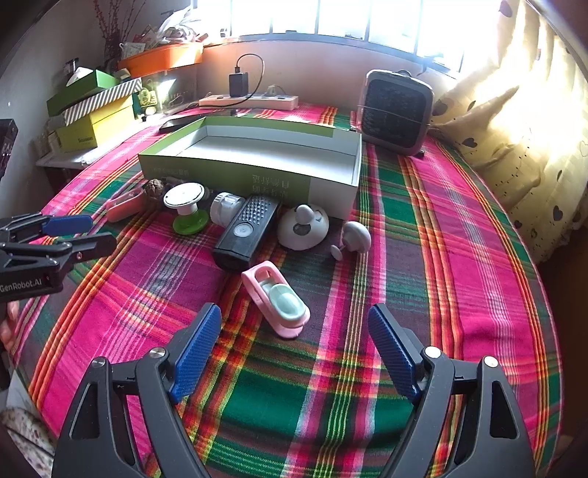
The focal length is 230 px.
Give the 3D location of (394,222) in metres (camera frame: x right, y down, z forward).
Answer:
(0.095, -0.023, 0.197)

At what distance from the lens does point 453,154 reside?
1.305 feet

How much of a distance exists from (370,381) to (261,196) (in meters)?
0.148

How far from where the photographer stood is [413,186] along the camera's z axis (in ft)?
0.817

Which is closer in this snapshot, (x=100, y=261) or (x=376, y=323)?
(x=376, y=323)

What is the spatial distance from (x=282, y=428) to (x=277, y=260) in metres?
0.109

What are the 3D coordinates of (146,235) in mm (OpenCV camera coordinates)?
(-127, -10, 168)

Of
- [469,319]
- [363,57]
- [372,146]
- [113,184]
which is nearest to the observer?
[469,319]

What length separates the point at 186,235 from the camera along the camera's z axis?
16.8 cm

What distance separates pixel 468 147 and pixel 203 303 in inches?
26.90

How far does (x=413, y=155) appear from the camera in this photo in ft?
1.075

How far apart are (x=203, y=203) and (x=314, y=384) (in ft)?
0.576

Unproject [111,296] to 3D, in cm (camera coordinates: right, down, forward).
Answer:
(-13.3, 3.6, 12.5)

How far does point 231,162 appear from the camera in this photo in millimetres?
179

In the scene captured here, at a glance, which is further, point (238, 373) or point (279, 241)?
point (279, 241)

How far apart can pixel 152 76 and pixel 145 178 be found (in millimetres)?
508

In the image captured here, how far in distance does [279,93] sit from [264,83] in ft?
0.352

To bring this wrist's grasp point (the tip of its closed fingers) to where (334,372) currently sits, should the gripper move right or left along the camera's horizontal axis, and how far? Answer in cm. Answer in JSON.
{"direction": "right", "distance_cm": 2.1}

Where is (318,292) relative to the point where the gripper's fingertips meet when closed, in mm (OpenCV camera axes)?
(15, -7, 14)

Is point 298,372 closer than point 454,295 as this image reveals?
Yes

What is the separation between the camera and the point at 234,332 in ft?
0.394

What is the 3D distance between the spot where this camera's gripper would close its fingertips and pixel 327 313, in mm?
21

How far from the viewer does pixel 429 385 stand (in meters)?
0.052

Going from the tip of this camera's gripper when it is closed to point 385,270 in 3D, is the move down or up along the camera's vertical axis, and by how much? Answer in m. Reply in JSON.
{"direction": "up", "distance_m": 0.019}

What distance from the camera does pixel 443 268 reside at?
0.162 m

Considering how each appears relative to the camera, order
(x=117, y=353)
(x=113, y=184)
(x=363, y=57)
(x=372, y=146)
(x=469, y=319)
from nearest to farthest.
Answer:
(x=117, y=353)
(x=469, y=319)
(x=113, y=184)
(x=372, y=146)
(x=363, y=57)

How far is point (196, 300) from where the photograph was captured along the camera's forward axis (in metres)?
0.133
